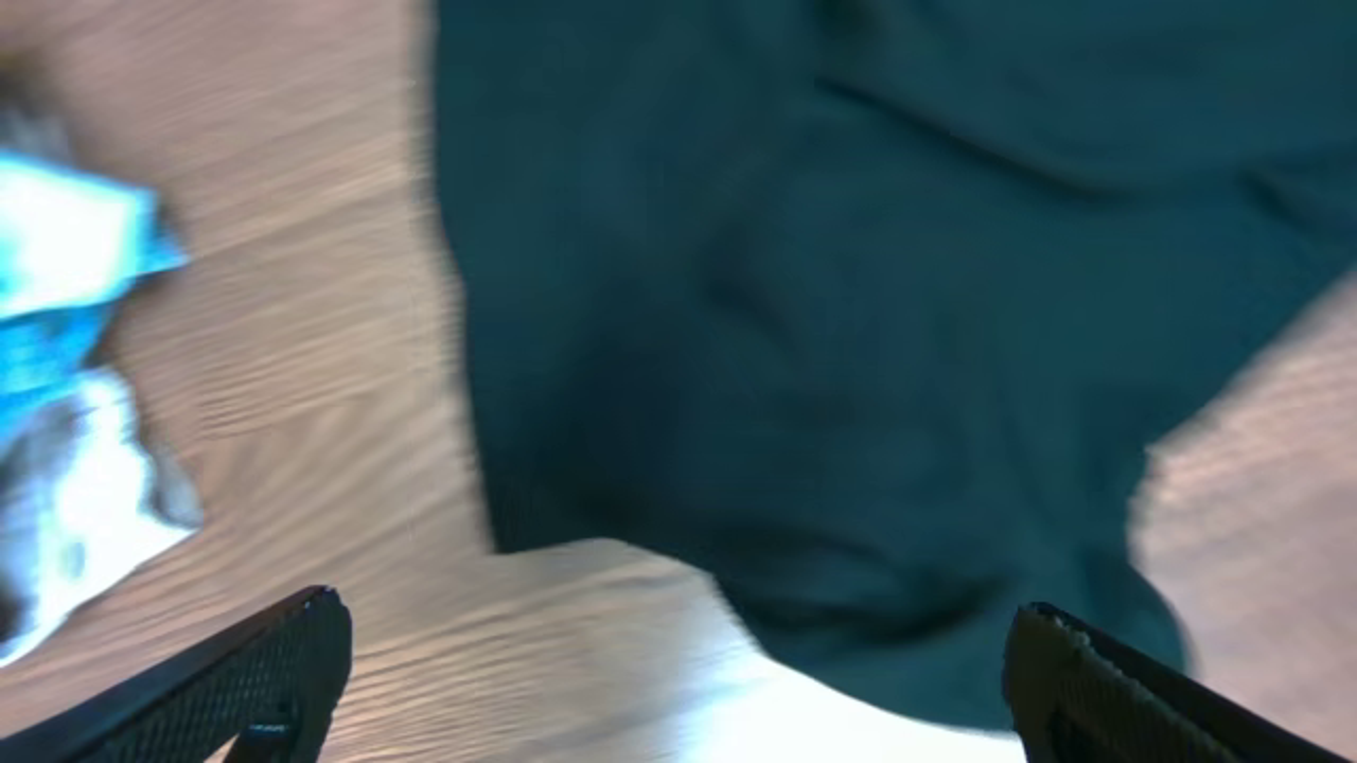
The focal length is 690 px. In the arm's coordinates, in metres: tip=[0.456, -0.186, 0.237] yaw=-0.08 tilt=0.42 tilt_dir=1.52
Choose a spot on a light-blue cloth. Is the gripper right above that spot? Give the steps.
Light-blue cloth: at (87, 242)
Going straight down, the gripper lands at: (684, 435)
Offset right in the picture ≈ -0.253 m
Offset up in the picture ≈ 0.082 m
Picture right, in the arm's axes = (cos(yaw), sin(yaw)) = (cos(-0.08), sin(-0.08)) = (0.997, -0.080)
Picture up, in the arm's axes = (-sin(yaw), cos(yaw)) = (0.080, 0.997)
Move = offset right * picture right + offset up * picture up = -0.253 * (0.997, -0.080) + 0.082 * (0.080, 0.997) = (-0.246, 0.102) m
Goal = tip + move = (0.456, -0.186) + (-0.246, 0.102) = (0.210, -0.084) m
Length of the move = sqrt((-0.246)^2 + 0.102^2) = 0.266 m
Lined up (within 0.02 m)? 0.266 >= 0.02, so no
